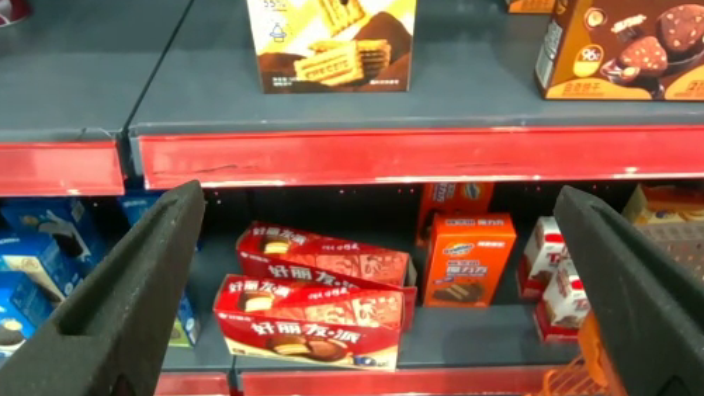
Q1. Give me the range from the camera to pixel (363,247). Measure in inches.
A1. The camera is 25.9 inches from pixel (363,247).

Q2. Out of pixel (475,221) and pixel (690,146), which one is the farther away?
A2. Farther: pixel (475,221)

Q3. For this image, determine the depth of pixel (11,246). Measure in inches.
A3. 22.6 inches.

